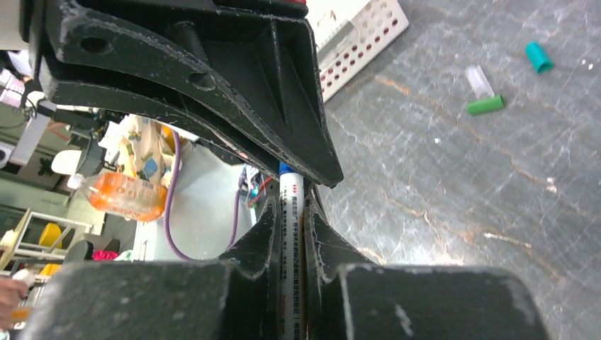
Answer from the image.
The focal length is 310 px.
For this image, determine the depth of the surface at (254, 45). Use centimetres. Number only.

14.2

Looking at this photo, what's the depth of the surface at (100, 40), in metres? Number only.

0.096

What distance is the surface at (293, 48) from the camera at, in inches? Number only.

5.9

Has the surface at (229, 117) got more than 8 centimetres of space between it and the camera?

yes

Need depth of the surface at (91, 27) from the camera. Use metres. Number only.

0.086

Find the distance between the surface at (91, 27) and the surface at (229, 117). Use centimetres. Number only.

5.4

